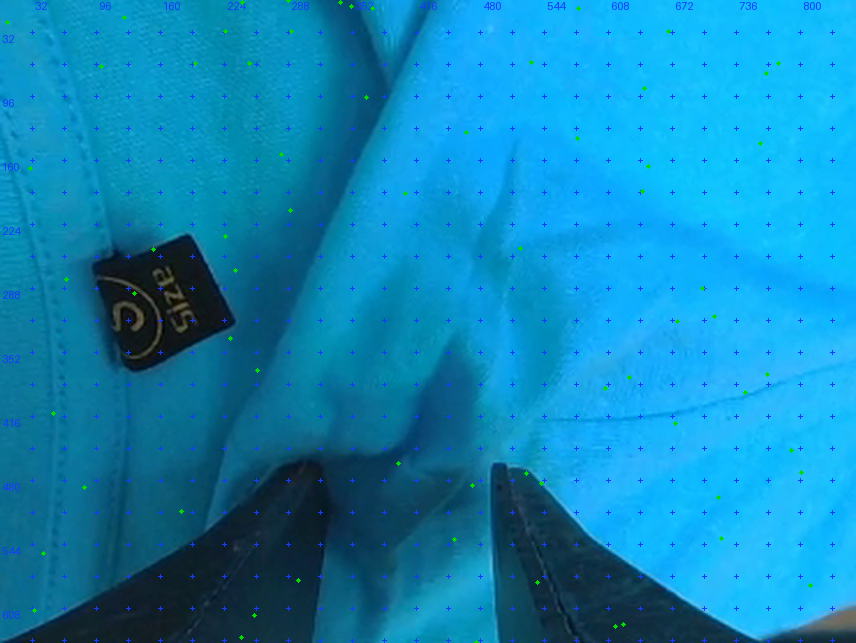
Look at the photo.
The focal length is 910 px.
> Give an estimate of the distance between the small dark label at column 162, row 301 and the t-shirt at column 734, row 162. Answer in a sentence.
The small dark label at column 162, row 301 and the t-shirt at column 734, row 162 are 9.8 cm apart.
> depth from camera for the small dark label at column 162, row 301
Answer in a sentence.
The small dark label at column 162, row 301 is at a depth of 12.2 cm.
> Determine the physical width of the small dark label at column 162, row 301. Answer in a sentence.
Edge to edge, the small dark label at column 162, row 301 spans 1.5 cm.
